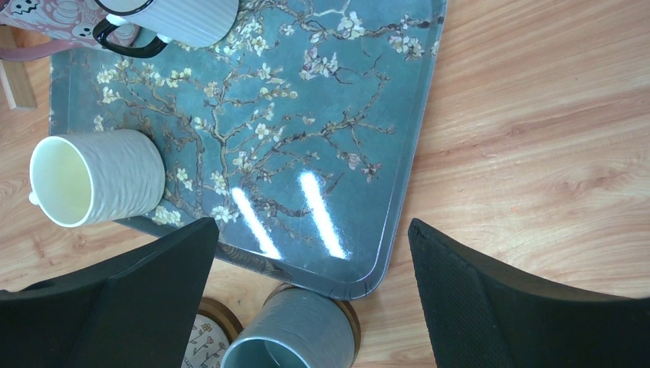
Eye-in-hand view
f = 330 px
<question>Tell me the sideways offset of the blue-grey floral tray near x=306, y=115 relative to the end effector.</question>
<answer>0.009 metres left.</answer>
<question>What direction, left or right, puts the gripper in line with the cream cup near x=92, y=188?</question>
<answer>Left.</answer>
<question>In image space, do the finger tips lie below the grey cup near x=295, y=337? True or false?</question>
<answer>False.</answer>
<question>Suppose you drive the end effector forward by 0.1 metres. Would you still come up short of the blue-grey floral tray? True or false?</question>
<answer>True.</answer>
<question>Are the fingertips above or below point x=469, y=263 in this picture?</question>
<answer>Above.</answer>
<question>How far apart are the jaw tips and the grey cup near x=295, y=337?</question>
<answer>0.151 metres.</answer>
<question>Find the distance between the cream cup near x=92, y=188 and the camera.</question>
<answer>0.300 metres.</answer>
